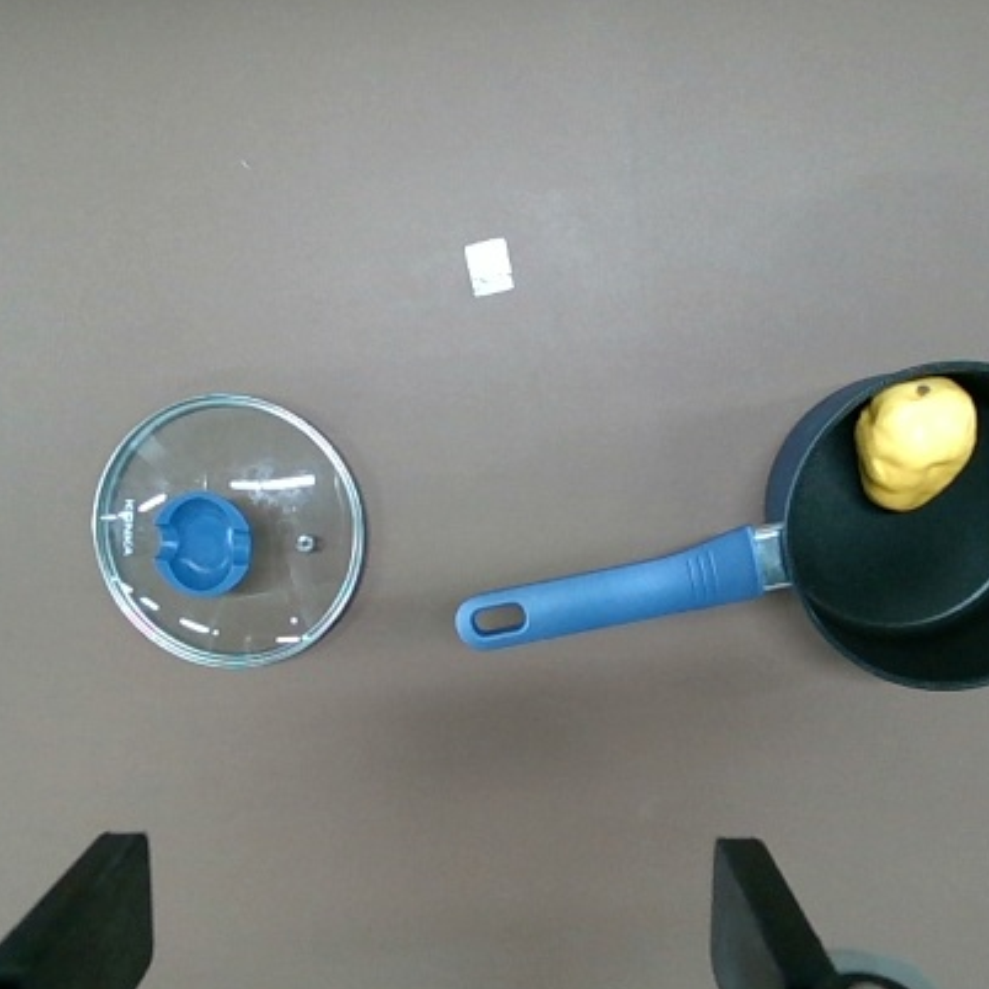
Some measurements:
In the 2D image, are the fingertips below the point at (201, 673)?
Yes
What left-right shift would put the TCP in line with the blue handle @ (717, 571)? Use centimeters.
Right: 12.3 cm
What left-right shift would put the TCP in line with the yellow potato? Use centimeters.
Right: 21.5 cm
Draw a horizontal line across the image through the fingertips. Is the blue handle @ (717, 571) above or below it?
Above
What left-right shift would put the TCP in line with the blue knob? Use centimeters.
Left: 15.9 cm
